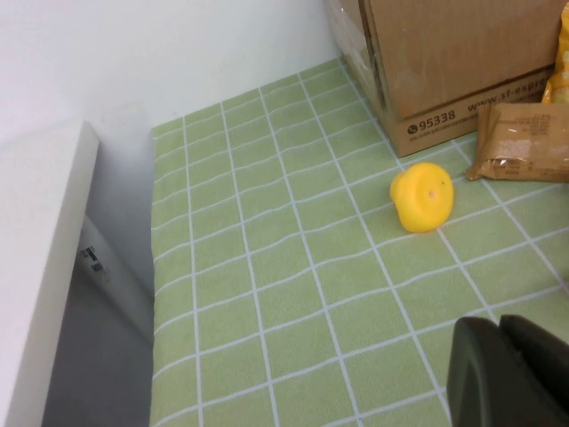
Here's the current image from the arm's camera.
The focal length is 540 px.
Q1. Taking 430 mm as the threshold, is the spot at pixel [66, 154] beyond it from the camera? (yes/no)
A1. yes

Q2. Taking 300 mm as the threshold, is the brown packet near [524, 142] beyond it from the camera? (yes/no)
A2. yes

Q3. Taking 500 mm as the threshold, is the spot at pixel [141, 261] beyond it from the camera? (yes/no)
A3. yes

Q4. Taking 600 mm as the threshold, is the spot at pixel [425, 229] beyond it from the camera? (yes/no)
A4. no

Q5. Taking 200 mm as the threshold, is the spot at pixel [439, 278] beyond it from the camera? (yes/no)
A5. yes

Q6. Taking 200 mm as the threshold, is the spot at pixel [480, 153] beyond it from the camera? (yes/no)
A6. yes

